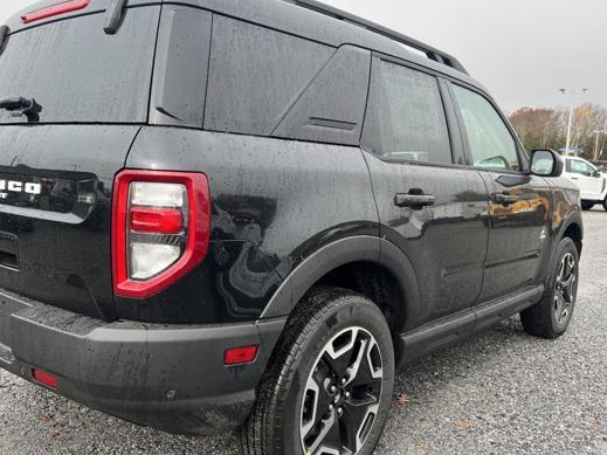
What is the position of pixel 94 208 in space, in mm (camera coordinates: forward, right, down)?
(1599, -674, -60)

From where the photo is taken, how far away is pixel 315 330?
1.90 meters

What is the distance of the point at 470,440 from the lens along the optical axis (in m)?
2.62

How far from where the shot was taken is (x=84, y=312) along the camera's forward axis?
1685 millimetres

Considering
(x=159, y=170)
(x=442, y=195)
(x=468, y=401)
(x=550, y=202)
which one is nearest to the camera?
(x=159, y=170)

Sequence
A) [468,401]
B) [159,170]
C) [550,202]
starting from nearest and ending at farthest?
1. [159,170]
2. [468,401]
3. [550,202]

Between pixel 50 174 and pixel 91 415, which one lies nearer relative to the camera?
pixel 50 174

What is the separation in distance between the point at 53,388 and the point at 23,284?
42 centimetres

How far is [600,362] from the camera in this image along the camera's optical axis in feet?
12.6

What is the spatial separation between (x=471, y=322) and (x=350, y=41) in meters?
1.69

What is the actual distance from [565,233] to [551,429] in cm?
200

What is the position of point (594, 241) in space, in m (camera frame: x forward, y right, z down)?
(10.66, 5.95, 0.29)

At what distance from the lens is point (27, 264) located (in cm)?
181

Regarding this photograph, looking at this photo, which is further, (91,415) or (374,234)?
(91,415)

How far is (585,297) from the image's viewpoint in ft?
19.1

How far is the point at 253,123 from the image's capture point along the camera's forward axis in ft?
5.87

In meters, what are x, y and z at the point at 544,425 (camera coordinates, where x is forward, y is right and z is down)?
(2.82, 1.31, 1.08)

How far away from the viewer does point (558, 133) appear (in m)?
74.2

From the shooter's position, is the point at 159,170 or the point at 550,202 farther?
the point at 550,202

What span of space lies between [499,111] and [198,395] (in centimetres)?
287

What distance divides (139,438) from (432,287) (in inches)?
63.4

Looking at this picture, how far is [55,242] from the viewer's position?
5.56 feet

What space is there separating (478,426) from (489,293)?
79cm
